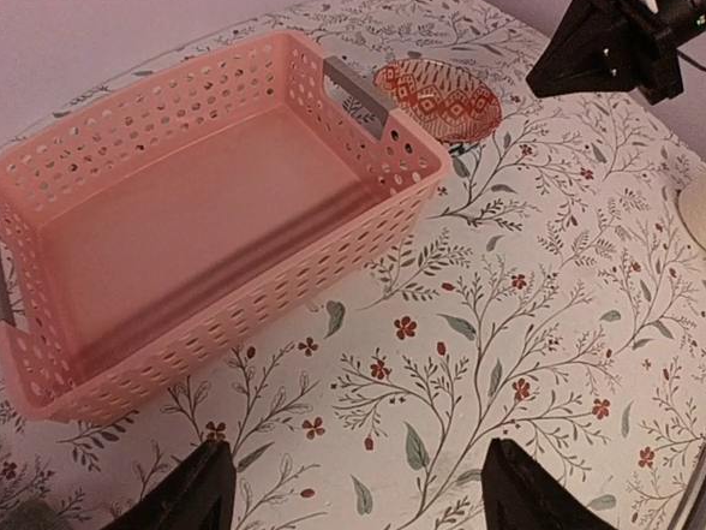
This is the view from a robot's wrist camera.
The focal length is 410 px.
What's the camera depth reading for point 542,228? About 13.4 in
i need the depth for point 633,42 About 7.5 in
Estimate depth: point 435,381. About 10.4 in
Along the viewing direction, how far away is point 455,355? About 10.8 in
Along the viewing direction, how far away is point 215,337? About 8.7 in
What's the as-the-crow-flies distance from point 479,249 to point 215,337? About 8.4 in
